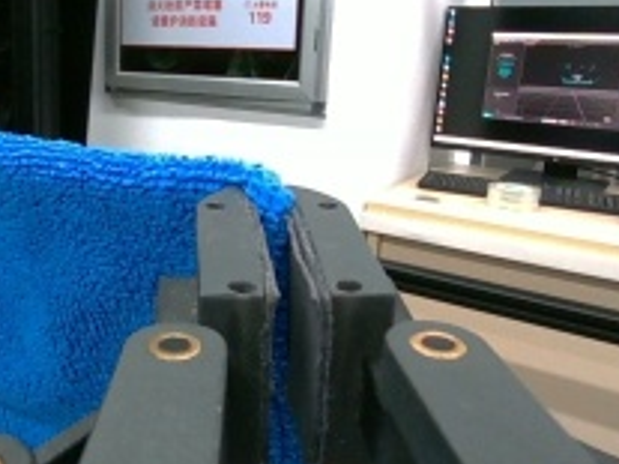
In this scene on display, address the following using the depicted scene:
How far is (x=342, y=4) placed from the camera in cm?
132.3

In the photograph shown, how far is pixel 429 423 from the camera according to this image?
0.065 m

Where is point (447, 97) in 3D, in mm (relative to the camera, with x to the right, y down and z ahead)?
(340, -342, 1700)

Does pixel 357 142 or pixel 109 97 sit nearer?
pixel 357 142

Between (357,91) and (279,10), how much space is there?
0.790ft

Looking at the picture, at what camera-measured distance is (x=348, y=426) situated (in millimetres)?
85

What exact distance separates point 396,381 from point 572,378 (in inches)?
54.12

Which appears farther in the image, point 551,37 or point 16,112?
point 551,37

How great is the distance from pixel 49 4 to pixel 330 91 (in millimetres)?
644

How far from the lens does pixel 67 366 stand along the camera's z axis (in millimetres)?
159

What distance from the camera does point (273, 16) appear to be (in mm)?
1387

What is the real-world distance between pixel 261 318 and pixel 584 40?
1.621 meters

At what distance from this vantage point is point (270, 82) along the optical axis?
1414 millimetres

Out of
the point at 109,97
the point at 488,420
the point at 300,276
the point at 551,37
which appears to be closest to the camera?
the point at 488,420

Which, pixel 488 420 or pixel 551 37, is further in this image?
pixel 551 37

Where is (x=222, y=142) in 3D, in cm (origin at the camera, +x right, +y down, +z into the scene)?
(-20.9, -21.4, 152.9)

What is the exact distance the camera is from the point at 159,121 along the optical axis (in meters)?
1.604

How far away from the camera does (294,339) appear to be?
0.096 metres

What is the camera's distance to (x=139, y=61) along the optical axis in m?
1.583

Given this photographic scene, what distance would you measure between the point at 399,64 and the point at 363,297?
149.2 cm

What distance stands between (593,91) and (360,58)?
53.4 centimetres

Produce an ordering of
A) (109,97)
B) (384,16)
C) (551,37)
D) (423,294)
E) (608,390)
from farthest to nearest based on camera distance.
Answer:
(109,97)
(551,37)
(384,16)
(608,390)
(423,294)

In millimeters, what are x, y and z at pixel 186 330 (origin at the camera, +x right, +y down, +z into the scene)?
(-14, 11, 73)
